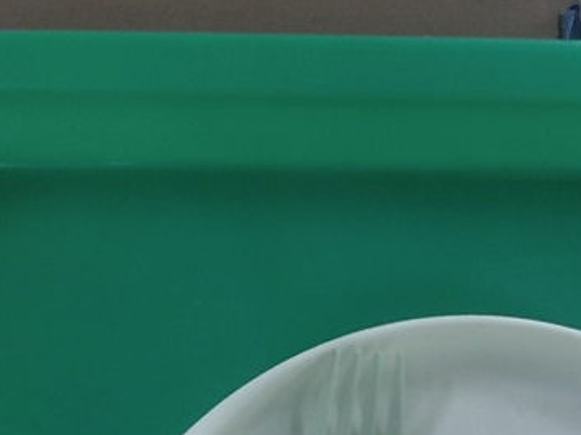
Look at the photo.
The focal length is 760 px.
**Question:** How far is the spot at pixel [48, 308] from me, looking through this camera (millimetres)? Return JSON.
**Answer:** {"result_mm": 197}

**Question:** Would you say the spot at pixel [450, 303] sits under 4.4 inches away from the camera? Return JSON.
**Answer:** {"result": false}

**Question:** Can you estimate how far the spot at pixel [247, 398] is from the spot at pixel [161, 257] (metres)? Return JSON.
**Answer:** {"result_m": 0.047}

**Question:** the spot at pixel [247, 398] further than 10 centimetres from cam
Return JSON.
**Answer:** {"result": true}

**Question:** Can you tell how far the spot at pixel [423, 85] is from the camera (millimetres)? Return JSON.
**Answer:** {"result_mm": 171}

